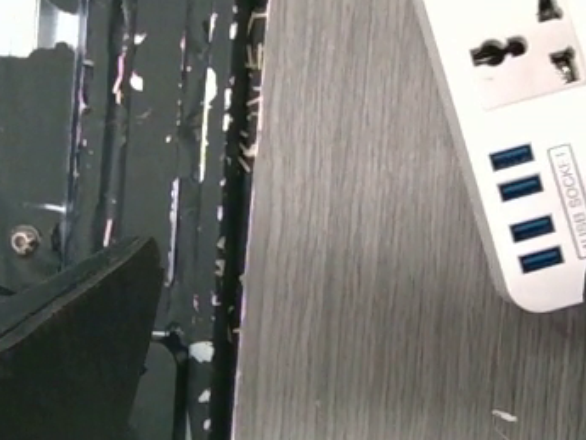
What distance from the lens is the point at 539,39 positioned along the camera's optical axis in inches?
8.17

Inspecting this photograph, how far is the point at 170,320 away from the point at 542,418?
136mm

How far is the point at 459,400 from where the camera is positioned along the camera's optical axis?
0.828 feet

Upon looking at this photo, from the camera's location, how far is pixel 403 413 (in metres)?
0.258

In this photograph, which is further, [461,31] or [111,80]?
[111,80]

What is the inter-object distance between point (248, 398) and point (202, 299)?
1.53 inches

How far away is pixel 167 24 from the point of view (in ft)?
0.900

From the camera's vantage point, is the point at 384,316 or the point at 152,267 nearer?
the point at 152,267

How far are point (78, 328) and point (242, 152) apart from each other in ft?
0.550

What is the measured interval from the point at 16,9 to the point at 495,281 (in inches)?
8.03

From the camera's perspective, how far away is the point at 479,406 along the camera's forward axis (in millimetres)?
251

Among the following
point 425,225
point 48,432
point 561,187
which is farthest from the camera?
point 425,225

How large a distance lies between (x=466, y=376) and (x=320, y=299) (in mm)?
57

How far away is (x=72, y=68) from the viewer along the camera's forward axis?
0.922ft

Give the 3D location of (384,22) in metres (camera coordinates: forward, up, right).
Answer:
(0.254, 0.070, 0.033)

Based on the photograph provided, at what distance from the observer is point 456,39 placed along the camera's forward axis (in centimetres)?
21.3

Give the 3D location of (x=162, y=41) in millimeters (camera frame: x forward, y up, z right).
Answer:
(275, 66, -47)

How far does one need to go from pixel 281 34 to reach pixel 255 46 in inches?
0.55

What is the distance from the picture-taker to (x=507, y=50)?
0.212 meters

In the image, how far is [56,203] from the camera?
0.284 meters

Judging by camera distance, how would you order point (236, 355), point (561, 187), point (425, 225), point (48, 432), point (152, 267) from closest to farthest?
1. point (48, 432)
2. point (152, 267)
3. point (561, 187)
4. point (425, 225)
5. point (236, 355)

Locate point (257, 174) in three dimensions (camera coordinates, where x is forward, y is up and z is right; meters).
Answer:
(0.268, 0.017, -0.012)

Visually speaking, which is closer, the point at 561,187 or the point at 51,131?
the point at 561,187
